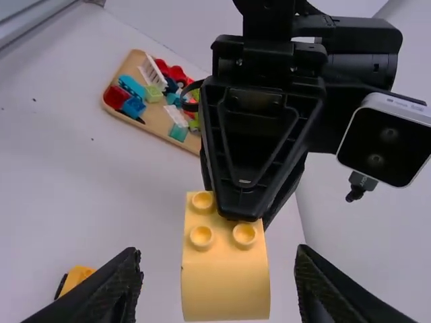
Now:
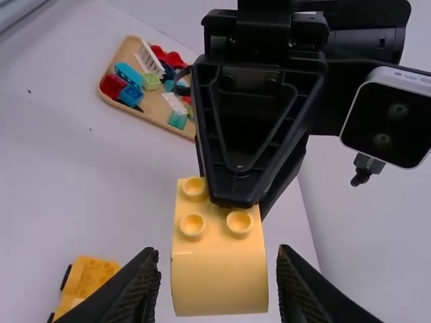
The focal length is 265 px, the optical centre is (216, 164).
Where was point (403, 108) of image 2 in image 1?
[394, 131]
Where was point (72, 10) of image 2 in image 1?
[80, 23]
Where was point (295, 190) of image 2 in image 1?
[292, 204]
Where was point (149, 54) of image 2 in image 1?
[152, 68]
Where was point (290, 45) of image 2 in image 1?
[292, 70]
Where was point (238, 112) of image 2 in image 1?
[239, 131]
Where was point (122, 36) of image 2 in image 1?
[127, 49]
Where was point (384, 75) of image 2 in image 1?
[377, 101]
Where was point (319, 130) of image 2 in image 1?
[317, 147]
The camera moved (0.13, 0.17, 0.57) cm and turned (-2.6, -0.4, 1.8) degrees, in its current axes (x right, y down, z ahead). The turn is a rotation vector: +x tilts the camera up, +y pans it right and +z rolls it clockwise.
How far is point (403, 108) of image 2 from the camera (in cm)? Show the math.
Same point in image 1: (394, 131)
Lens distortion: small
With the camera's turn undone = (394, 131) rotated by (2.6, 0.4, -1.8) degrees = (397, 113)
Disparity in x = 397 - 403 = -6 px, too small to triangulate
Depth by eye: about 12.9 cm
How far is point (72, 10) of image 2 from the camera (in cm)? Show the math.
Same point in image 1: (80, 23)
Lens distortion: small
With the camera's turn undone = (80, 23) rotated by (2.6, 0.4, -1.8) degrees = (74, 12)
Disparity in x = 74 - 72 = 2 px, too small to triangulate
Depth by eye: about 58.8 cm
